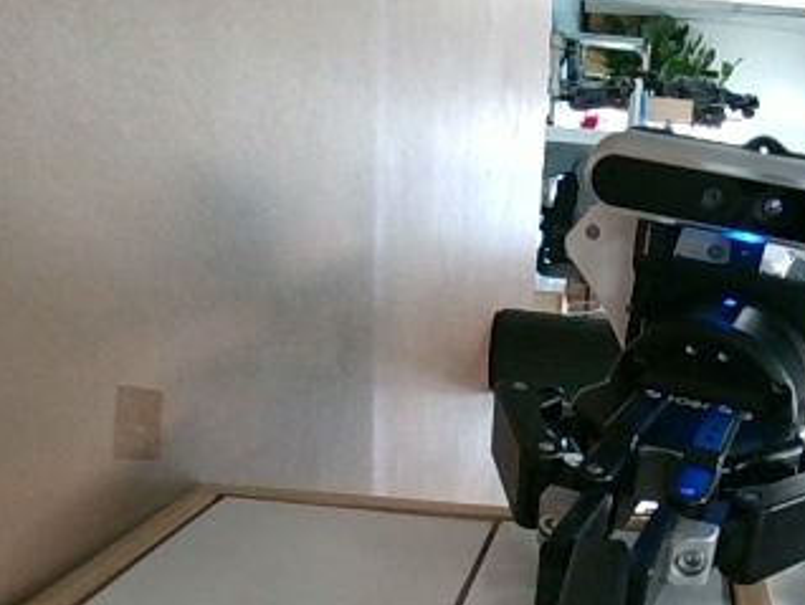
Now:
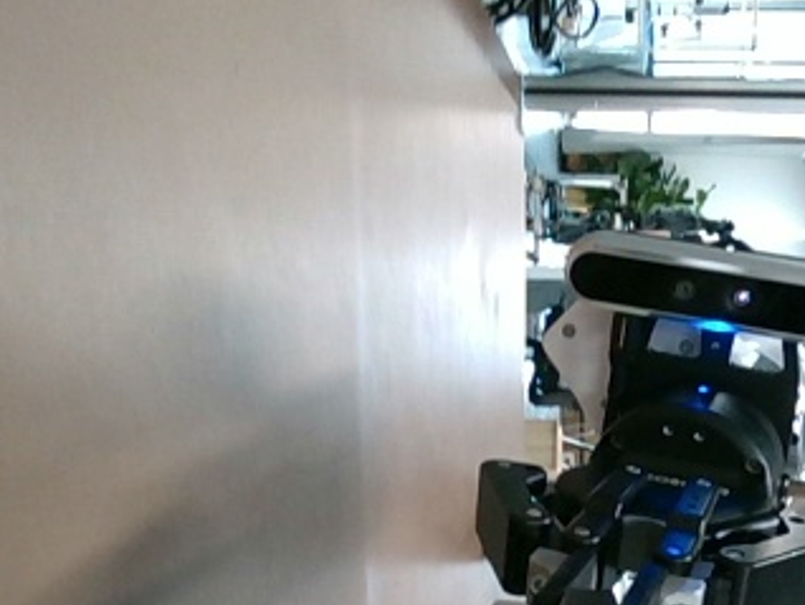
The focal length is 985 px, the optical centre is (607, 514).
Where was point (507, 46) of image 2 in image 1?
out of view
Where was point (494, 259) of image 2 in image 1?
[514, 78]
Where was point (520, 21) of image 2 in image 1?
out of view
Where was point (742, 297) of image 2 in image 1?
moved
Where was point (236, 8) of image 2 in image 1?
out of view
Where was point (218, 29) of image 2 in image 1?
out of view
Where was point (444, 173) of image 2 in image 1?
out of view
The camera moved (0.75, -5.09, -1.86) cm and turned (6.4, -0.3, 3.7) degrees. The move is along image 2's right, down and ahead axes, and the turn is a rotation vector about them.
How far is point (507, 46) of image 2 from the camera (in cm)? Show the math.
Match in image 1: out of view, so can't triangulate
Estimated depth ≈ 112.8 cm
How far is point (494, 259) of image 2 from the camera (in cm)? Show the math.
Match in image 1: (514, 78)
Lens distortion: small
Without the rotation = (514, 78) rotated by (-6.4, 0.3, -3.7) degrees = (500, 210)
Shift in y = 210 - 259 = -49 px
Pixels from centre = 210 - 514 = -304 px
Depth = (focal length × move down - pixels from centre × move ahead) / shift = (985 × (-5.09) - (-304) × (-1.86)) / (-49) = (-5013.65 - 565.44) / (-49) = -5579.09 / (-49) = 113.9 cm
